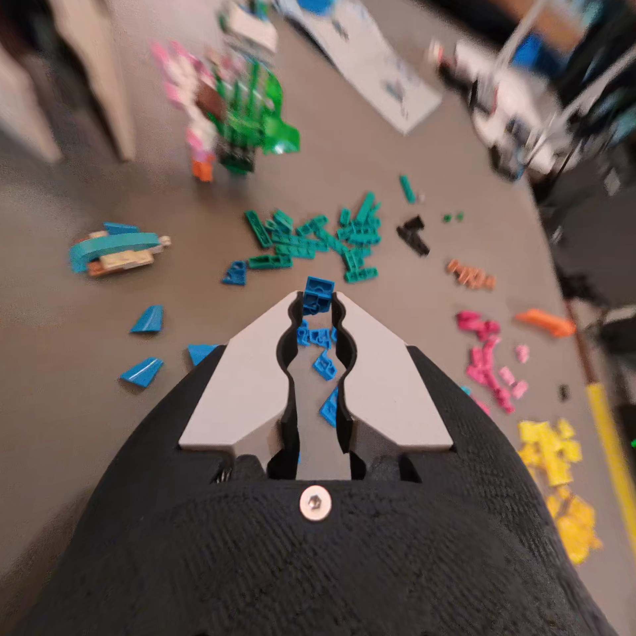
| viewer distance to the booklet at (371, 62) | 13.3 in |
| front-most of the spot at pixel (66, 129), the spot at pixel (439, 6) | the spot at pixel (66, 129) |
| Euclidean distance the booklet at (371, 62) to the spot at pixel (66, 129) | 13.7 in |
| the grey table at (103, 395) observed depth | 5.6 in |
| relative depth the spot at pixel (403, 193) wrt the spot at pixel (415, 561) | 9.5 in |
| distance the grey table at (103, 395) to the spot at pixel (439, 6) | 31.0 in |
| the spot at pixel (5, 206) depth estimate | 6.0 in |
